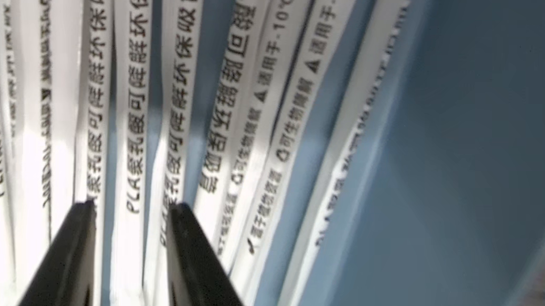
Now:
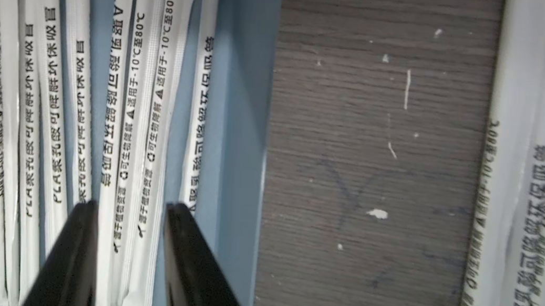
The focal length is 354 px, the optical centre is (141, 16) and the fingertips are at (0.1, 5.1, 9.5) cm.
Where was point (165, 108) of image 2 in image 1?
[318, 87]
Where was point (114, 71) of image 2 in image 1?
[244, 31]
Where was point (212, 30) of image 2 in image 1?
out of view
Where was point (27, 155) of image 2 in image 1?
[90, 152]
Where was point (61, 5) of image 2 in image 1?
out of view
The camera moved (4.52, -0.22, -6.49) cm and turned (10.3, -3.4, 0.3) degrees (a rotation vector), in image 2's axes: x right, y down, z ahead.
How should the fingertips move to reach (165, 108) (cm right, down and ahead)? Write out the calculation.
Same point in image 1: (318, 87)
Lens distortion: small
With the camera's turn undone = (318, 87) rotated by (-10.3, 3.4, -0.3) degrees = (357, 159)
Parallax in x = 357 - 165 = 192 px
Pixels from centre = 357 - 141 = 216 px
Depth = (focal length * move right - pixels from centre * move ahead) / parallax = (354 * 4.52 - 216 * (-6.49)) / 192 = (1600.08 - (-1401.84)) / 192 = 3001.92 / 192 = 15.6 cm
Right of the camera ~ 1.0 cm
Down from the camera ~ 3.8 cm
From the fingertips = (right, down, depth) - fingertips = (1.0, 3.8, 15.6) - (0.1, 5.1, 9.5) = (0.9, -1.3, 6.1) cm
Is that point where the fingertips would close? no
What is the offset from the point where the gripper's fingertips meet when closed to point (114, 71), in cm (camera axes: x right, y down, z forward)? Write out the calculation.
Same point in image 1: (244, 31)
Lens distortion: small
With the camera's turn undone = (244, 31) rotated by (-10.3, 3.4, -0.3) degrees = (270, 96)
Parallax in x = 270 - 114 = 156 px
Pixels from centre = 270 - 141 = 129 px
Depth = (focal length * move right - pixels from centre * move ahead) / parallax = (354 * 4.52 - 129 * (-6.49)) / 156 = (1600.08 - (-837.21)) / 156 = 2437.29 / 156 = 15.6 cm
Right of the camera = (x - centre x) * depth / focal length = (114 - 141) * 15.6 / 354 = -1.2 cm
Down from the camera = (y - centre y) * depth / focal length = (71 - 16) * 15.6 / 354 = 2.4 cm
From the fingertips = (right, down, depth) - fingertips = (-1.2, 2.4, 15.6) - (0.1, 5.1, 9.5) = (-1.3, -2.7, 6.1) cm
Is that point where the fingertips would close? no
